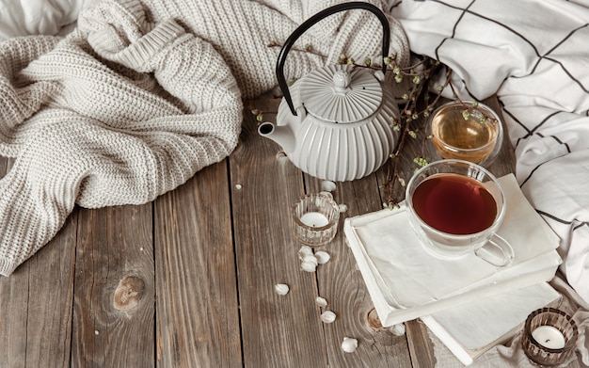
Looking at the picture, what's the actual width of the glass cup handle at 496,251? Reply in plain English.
I'd put it at 4.1 centimeters.
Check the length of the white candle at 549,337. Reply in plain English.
I'd say 3.9 centimeters.
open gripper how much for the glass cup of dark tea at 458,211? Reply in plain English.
Around 11.3 centimeters across.
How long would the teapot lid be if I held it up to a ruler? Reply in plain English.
My estimate is 9.8 centimeters.
